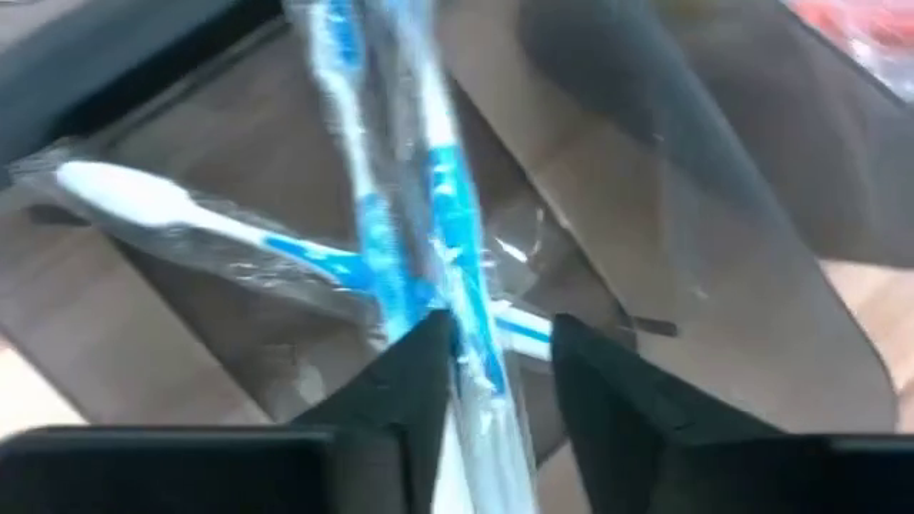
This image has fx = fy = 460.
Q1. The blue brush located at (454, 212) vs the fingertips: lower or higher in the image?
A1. higher

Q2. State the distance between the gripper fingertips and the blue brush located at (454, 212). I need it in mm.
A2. around 35 mm

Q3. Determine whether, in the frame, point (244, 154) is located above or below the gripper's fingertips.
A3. above

